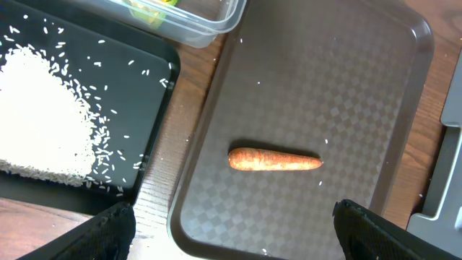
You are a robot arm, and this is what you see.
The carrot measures 0.023m across.
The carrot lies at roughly 0.283m from the camera.
